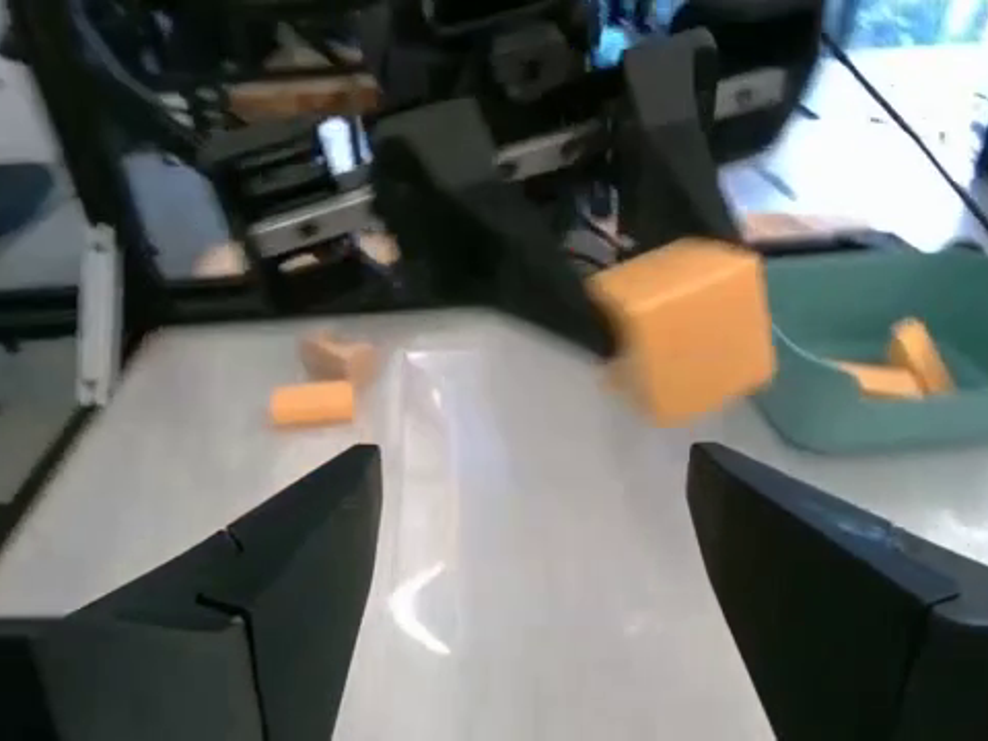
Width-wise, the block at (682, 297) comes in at 3 cm.
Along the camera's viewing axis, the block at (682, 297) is 13 cm out.
